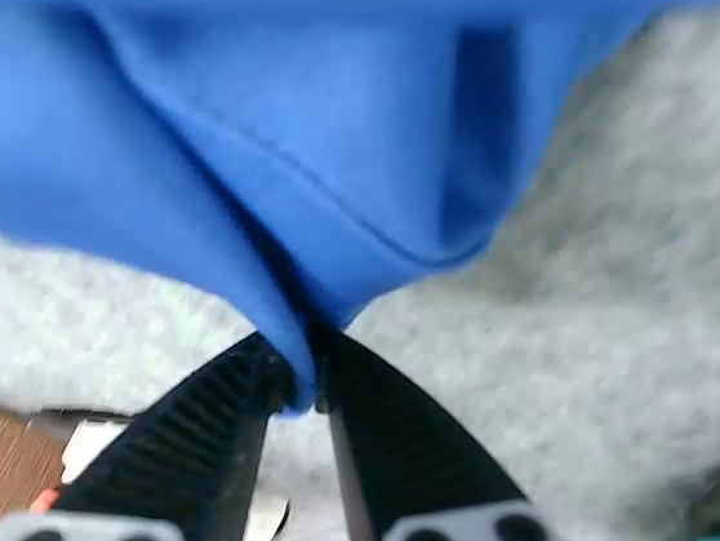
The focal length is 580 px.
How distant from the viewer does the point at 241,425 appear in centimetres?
10.1

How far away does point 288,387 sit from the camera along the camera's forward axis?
12.6 centimetres

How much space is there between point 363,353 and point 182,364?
9.4cm

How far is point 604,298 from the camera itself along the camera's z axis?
0.416 ft

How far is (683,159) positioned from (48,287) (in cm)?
16.2

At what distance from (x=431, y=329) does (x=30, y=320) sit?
0.430ft

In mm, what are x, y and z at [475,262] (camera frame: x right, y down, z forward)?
(24, -2, 125)

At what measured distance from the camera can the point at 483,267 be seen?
12.6 centimetres

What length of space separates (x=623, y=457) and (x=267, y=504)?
15.7 centimetres

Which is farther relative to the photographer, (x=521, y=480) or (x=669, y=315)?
(x=521, y=480)

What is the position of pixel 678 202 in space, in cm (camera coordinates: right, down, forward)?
(5.5, -1.2, 10.4)

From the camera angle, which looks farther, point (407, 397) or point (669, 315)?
point (669, 315)

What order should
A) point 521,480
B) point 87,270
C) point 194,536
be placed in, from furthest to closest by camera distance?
1. point 521,480
2. point 87,270
3. point 194,536

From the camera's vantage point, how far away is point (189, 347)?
18.1cm

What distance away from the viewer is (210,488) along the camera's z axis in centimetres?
8.6

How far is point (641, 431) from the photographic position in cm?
16.7

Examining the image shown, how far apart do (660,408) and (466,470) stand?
9.1 centimetres

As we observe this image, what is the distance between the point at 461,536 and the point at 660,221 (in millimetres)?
67

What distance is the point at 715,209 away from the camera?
0.340 feet

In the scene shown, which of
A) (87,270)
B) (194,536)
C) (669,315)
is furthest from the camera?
(87,270)

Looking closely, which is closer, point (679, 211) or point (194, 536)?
point (194, 536)

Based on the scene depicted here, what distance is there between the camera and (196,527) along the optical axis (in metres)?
0.08

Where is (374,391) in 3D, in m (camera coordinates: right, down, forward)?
(0.003, 0.022, 0.108)
